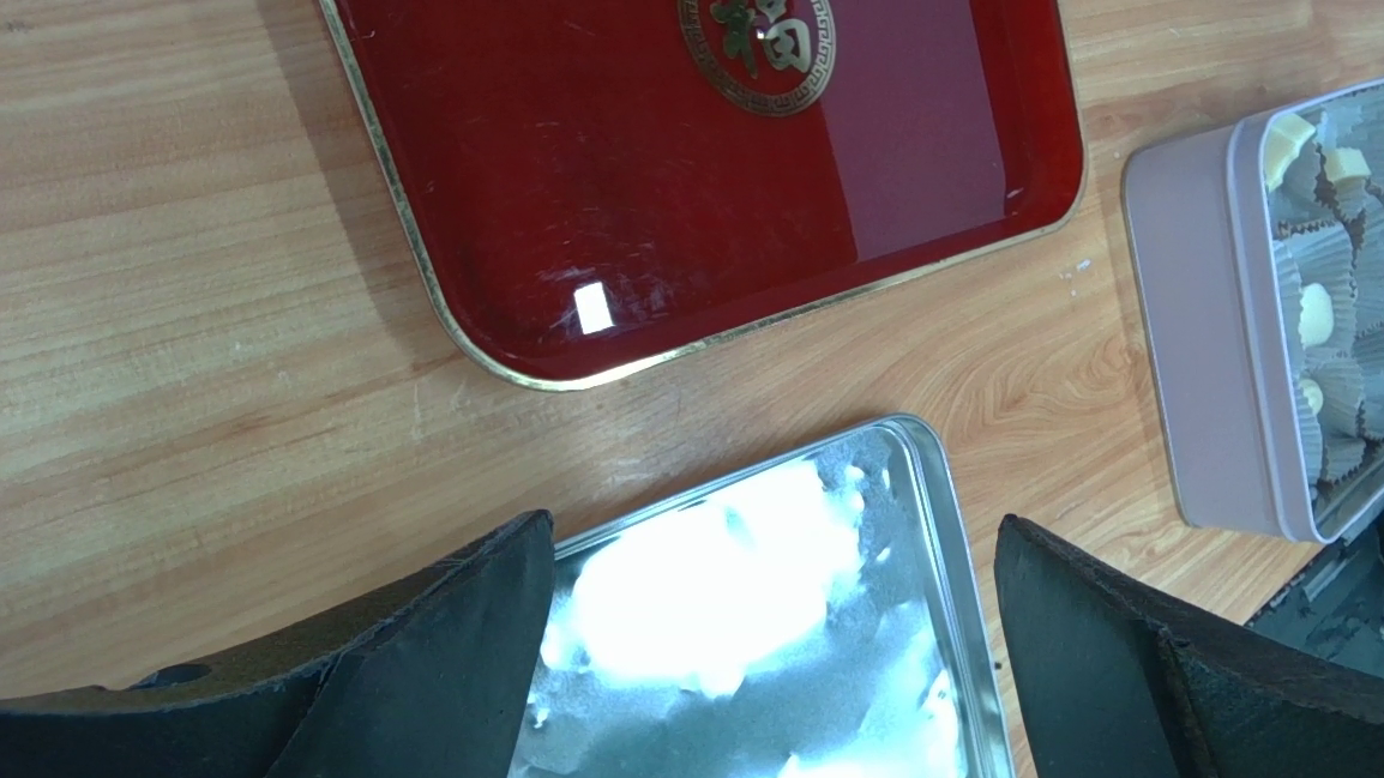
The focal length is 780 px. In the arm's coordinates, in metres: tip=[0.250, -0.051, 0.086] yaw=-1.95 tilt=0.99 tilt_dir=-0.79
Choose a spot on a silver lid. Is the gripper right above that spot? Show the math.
Silver lid: pixel (776, 755)
Where the gripper would land: (630, 505)
Offset right in the image ~ 0.052 m
Offset up in the image ~ -0.082 m
Image right, in the arm's axes = (cos(yaw), sin(yaw)) = (cos(-1.95), sin(-1.95)) = (-0.370, -0.929)
Image up, in the arm's axes = (-sin(yaw), cos(yaw)) = (0.929, -0.370)
Move = offset right * image right + offset up * image up = 0.052 * (-0.370, -0.929) + (-0.082) * (0.929, -0.370) = (-0.095, -0.018) m
New position = tip + move = (0.250, -0.051) + (-0.095, -0.018) = (0.155, -0.069) m
Distance to move = sqrt((-0.095)**2 + (-0.018)**2) = 0.097 m
Lined up (within 0.02 m)? 0.097 >= 0.02, so no
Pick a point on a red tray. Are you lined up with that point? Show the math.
Red tray: pixel (685, 180)
Where the gripper would land: (630, 505)
Offset right in the image ~ 0.015 m
Offset up in the image ~ 0.092 m
Image right, in the arm's axes = (cos(yaw), sin(yaw)) = (cos(-1.95), sin(-1.95)) = (-0.370, -0.929)
Image up, in the arm's axes = (-sin(yaw), cos(yaw)) = (0.929, -0.370)
Move = offset right * image right + offset up * image up = 0.015 * (-0.370, -0.929) + 0.092 * (0.929, -0.370) = (0.080, -0.048) m
New position = tip + move = (0.250, -0.051) + (0.080, -0.048) = (0.330, -0.099) m
Distance to move = sqrt(0.080**2 + (-0.048)**2) = 0.093 m
Lined up (within 0.02 m)? 0.093 >= 0.02, so no
